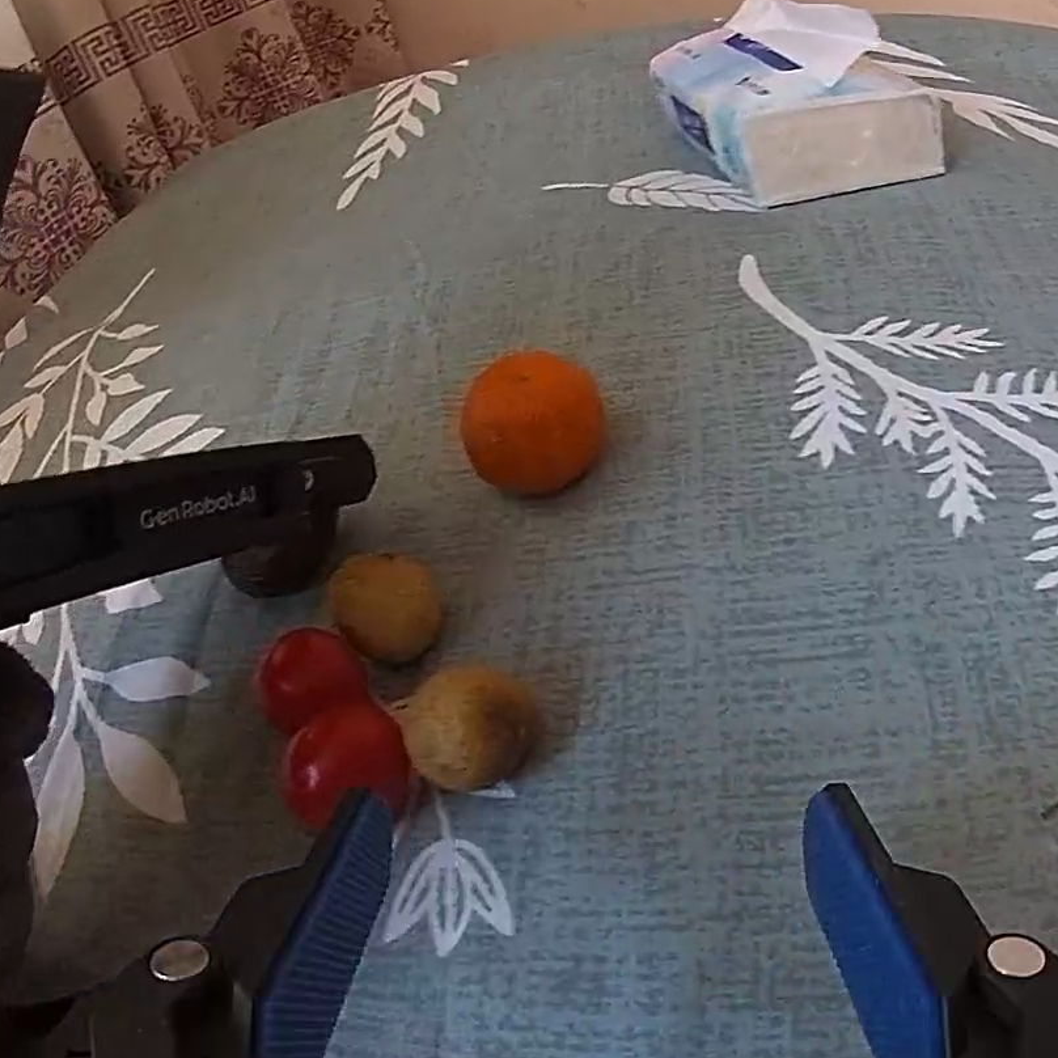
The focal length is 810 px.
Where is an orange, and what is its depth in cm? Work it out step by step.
Location: (529, 415)
Endpoints: (460, 423), (604, 423)
Size in the image = 604 - 460 = 144 px
True size ≈ 3.8 cm
Depth = focal length · true size / size in the image = 810 · 3.8 / 144 = 21.4 cm
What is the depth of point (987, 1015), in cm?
6.8
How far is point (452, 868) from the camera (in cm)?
15.9
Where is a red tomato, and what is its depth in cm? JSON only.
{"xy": [310, 669], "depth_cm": 17.1}
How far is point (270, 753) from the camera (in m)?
0.186
